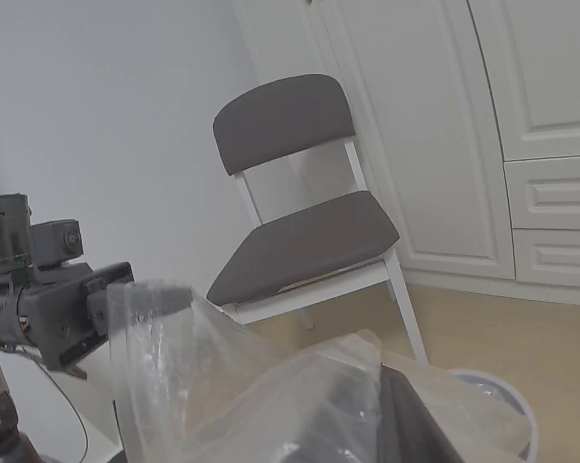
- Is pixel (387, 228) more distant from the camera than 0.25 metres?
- Yes
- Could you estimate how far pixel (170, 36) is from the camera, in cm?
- 91.7 centimetres
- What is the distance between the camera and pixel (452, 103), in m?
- 0.569 metres
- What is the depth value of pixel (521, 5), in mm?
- 348 millimetres
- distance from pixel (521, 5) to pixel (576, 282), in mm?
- 685 millimetres
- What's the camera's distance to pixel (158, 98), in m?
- 0.964 metres
